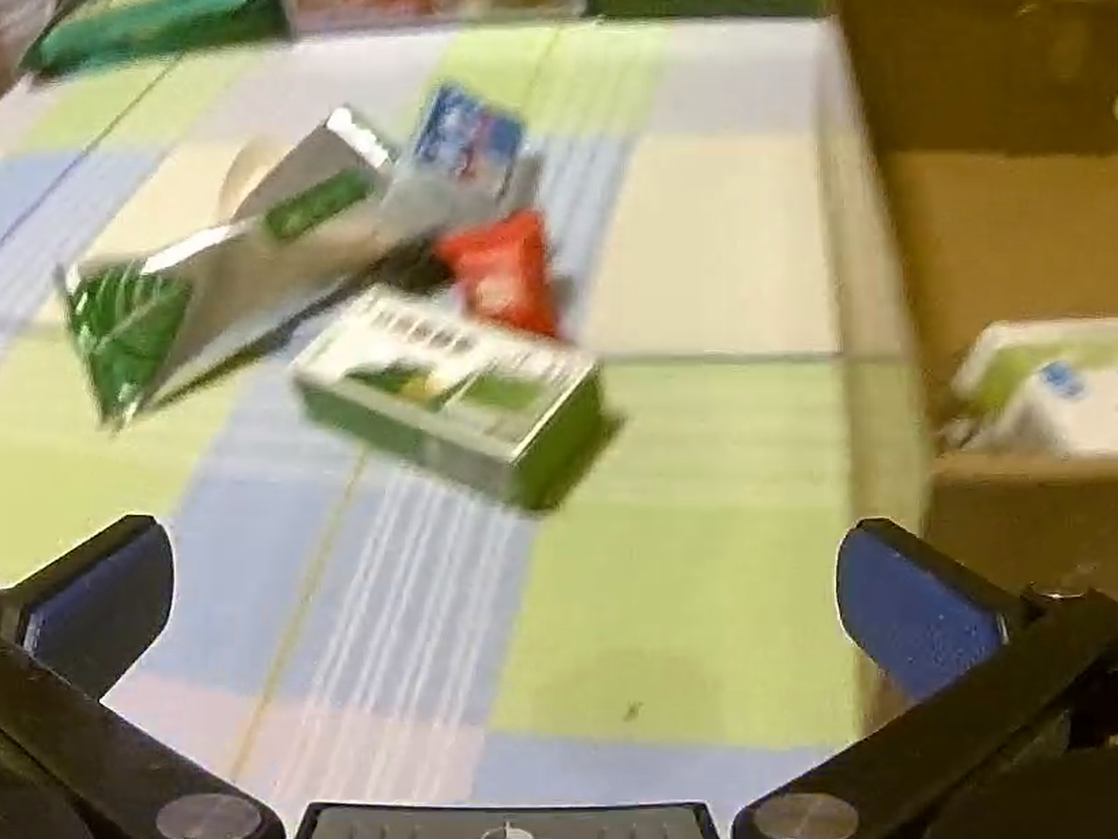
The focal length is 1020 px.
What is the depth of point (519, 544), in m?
0.354
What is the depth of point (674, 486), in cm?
36.3
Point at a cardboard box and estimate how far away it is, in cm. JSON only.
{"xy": [1102, 117], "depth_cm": 45.8}
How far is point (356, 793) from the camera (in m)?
0.281
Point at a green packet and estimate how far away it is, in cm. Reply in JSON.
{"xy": [209, 0], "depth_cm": 70.8}
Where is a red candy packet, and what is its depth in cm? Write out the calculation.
Location: (504, 282)
Opposite edges: (457, 286), (549, 272)
Apparent size = sqrt((549 - 457)^2 + (286 - 272)^2) = 93 px
Physical size: about 3.9 cm
Distance from the camera = focal length * physical size / apparent size = 1020 * 3.9 / 93 = 42.8 cm
